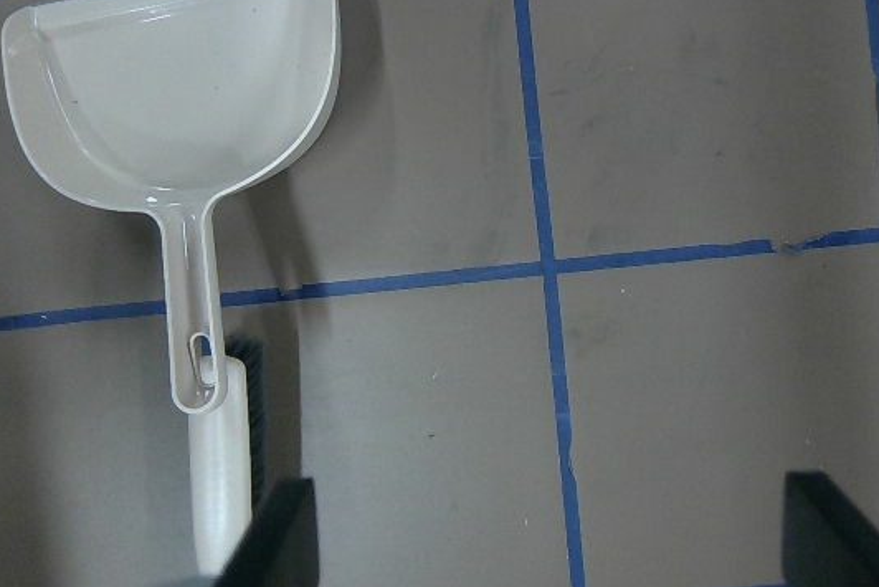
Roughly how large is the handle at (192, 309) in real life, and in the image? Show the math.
True span: about 12.4 cm
Opposite edges: (182, 207), (202, 412)
Span in the image = sqrt((202 - 182)^2 + (412 - 207)^2) = 206 px
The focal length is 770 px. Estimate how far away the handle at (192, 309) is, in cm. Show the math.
Distance from the camera = focal length * true span / span in the image = 770 * 12.4 / 206 = 46.3 cm
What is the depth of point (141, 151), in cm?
53.9
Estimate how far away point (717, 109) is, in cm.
52.6
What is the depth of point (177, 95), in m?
0.538
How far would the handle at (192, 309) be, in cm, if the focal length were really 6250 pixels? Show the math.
Distance from the camera = focal length * true span / span in the image = 6250 * 12.4 / 206 = 376.2 cm
